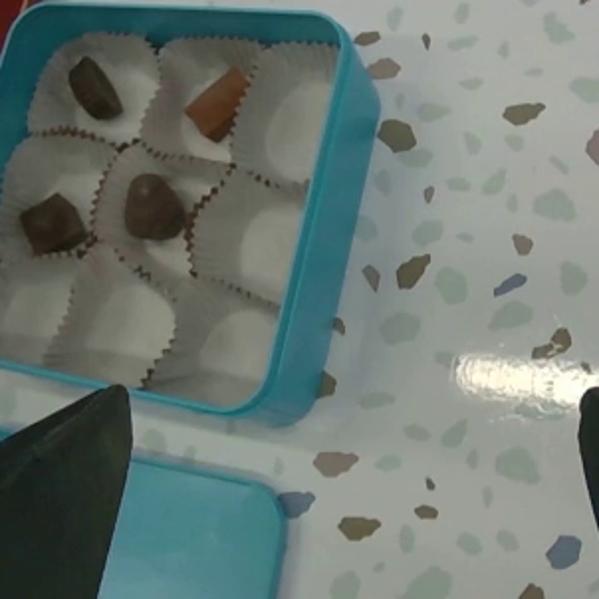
**I'm about to grab the brown chocolate at (153, 207). How wide is it? (Unit: cm)**
3.1

**The teal tin at (48, 24) is how far from the dark chocolate at (96, 94)? (Unit: cm)**
4.1

**Camera-to-teal tin at (48, 24) range? (Unit: cm)**
40.3

